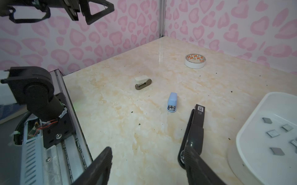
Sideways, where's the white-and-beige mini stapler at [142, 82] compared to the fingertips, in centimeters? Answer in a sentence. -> With respect to the gripper tips, the lateral displacement of the white-and-beige mini stapler at [142, 82] is 1.5cm left.
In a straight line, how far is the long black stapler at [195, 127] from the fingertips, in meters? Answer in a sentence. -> Measured at the fingertips, my distance to the long black stapler at [195, 127] is 0.164m.
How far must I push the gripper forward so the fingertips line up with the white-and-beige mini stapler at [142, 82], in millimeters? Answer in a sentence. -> Counting only the direction the gripper points, the white-and-beige mini stapler at [142, 82] is ahead of the jaw tips by 297mm.
